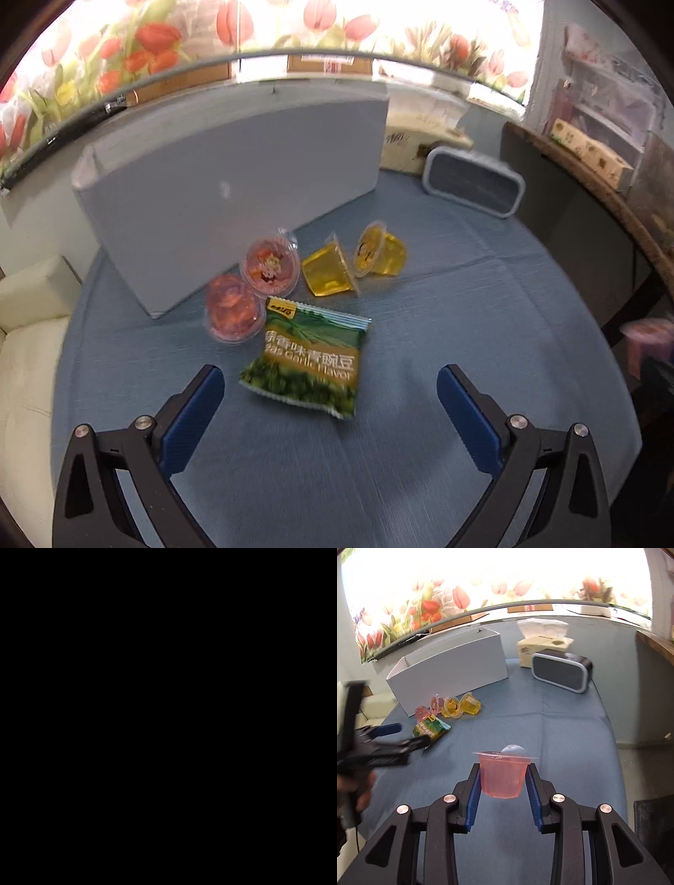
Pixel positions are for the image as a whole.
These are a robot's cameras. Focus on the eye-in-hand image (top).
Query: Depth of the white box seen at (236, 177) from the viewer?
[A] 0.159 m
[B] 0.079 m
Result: A
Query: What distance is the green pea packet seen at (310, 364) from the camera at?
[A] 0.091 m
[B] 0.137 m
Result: B
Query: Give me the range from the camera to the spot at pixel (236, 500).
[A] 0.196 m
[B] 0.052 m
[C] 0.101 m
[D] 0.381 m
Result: C
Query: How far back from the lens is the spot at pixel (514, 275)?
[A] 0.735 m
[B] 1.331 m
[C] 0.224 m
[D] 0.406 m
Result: C
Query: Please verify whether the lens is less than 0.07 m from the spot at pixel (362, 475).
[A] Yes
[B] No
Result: B
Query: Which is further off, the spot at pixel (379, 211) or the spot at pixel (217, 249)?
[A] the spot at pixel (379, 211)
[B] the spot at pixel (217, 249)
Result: A
